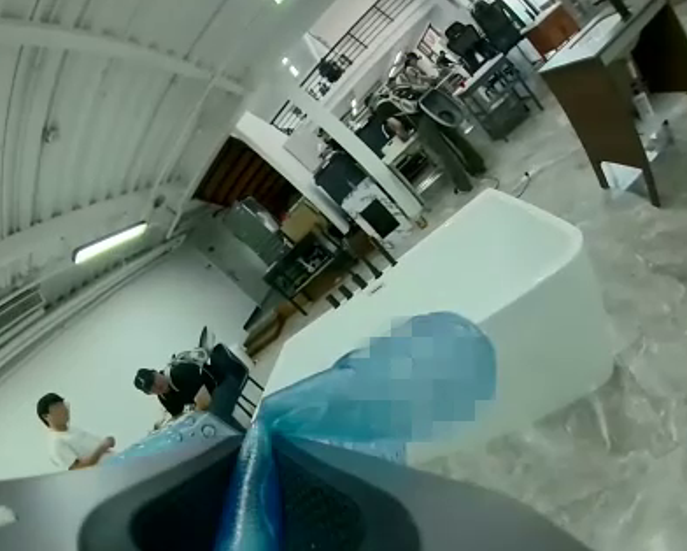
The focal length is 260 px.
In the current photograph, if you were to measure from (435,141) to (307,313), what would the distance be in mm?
2670

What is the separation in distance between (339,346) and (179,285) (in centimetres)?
418.7

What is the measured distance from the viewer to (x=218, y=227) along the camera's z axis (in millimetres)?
5039

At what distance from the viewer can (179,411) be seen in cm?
172.3

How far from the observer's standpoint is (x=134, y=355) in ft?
9.246

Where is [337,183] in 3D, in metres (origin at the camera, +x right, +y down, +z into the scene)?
(-0.052, -1.284, 3.727)

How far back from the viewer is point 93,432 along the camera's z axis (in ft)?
6.010

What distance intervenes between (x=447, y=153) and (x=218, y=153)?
3301mm

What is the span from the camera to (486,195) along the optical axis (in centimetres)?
124.3

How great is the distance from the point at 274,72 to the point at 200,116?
1095 mm

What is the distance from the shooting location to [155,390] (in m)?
1.531

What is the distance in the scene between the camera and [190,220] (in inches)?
177.66

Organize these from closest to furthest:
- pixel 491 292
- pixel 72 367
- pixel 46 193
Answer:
pixel 491 292
pixel 46 193
pixel 72 367

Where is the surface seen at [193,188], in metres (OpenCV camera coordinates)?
(-2.248, -1.433, 3.625)

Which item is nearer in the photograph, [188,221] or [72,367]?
[72,367]

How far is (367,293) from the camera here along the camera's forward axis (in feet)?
4.774

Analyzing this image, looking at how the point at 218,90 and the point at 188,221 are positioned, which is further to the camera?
the point at 188,221

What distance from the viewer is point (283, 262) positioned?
11.447ft

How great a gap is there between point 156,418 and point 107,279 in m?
2.083

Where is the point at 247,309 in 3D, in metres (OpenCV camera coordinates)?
(-1.967, 0.703, 5.237)

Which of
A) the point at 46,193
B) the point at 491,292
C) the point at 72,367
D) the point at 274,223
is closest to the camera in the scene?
the point at 491,292

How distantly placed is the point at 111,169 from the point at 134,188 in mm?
652

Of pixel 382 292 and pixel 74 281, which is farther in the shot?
pixel 74 281
